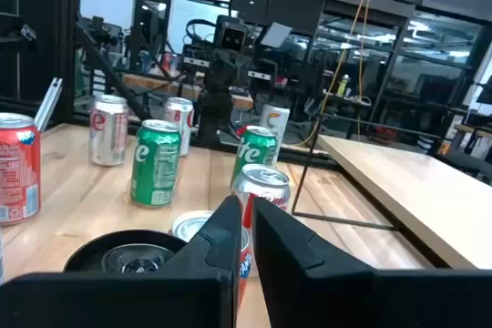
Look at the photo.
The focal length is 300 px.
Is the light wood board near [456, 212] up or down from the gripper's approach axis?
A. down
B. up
A
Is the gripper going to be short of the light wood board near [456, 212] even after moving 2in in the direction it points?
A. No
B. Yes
B
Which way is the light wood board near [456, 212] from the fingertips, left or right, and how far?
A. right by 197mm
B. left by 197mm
A
